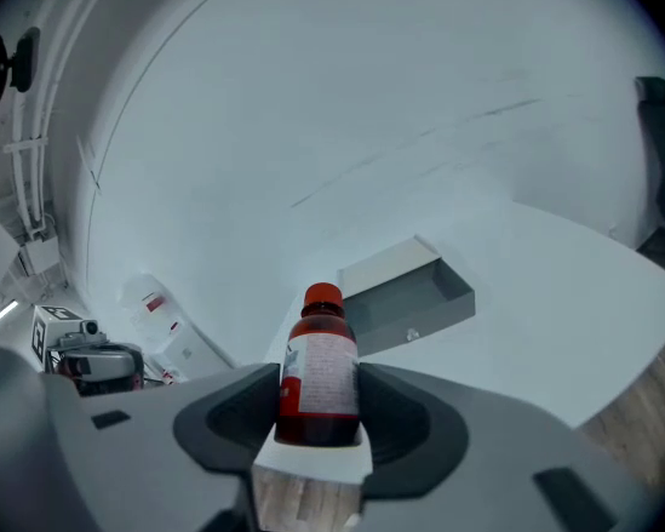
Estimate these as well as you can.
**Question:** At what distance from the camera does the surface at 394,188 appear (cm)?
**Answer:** 53.0

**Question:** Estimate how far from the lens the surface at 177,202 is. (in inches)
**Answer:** 25.2

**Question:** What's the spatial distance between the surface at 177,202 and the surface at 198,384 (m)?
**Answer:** 0.929

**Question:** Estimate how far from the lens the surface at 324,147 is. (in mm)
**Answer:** 508

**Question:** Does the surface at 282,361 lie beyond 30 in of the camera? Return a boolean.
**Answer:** false

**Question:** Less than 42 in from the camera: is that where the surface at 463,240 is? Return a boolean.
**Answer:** true

